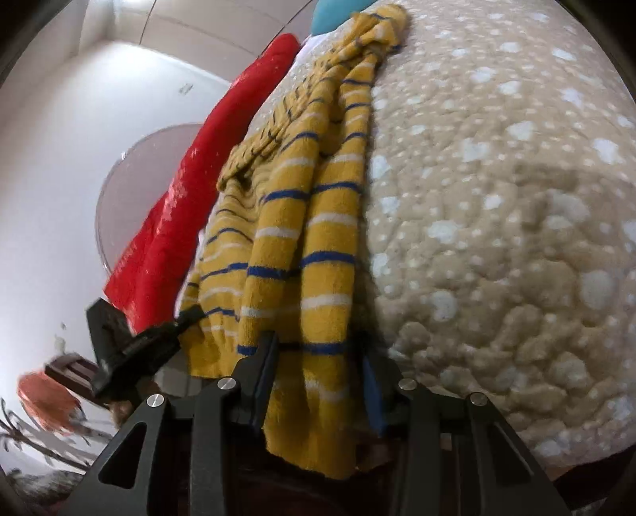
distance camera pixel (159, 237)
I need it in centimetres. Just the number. 61.7
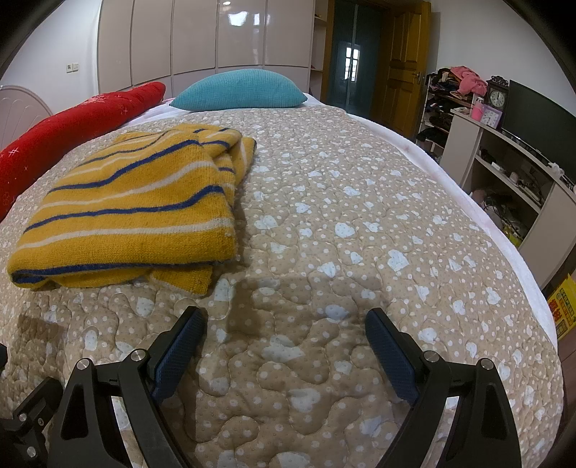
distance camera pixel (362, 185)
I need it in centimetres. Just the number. 21.6
